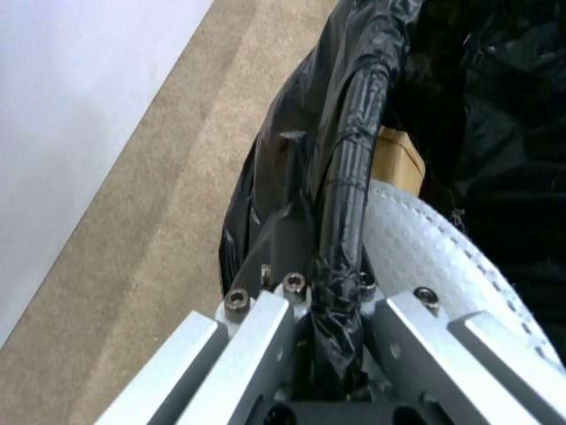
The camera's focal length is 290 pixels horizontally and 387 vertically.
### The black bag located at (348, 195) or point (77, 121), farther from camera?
point (77, 121)

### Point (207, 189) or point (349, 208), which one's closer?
point (349, 208)

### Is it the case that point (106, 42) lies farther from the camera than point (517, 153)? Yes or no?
yes

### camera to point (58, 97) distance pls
about 13.9 in

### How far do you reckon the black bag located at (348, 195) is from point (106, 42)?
about 18.0 in

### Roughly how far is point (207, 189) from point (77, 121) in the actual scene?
about 8.5 in

